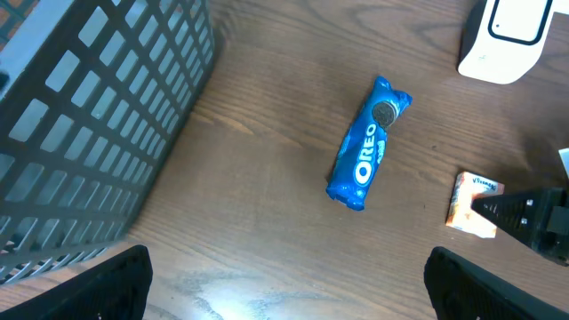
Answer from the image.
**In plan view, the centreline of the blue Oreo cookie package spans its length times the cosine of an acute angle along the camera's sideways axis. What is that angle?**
62 deg

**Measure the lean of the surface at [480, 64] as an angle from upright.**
4 deg

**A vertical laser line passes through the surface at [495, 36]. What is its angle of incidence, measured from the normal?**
17 deg

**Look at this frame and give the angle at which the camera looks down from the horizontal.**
74 deg

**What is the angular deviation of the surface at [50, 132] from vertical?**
9 deg

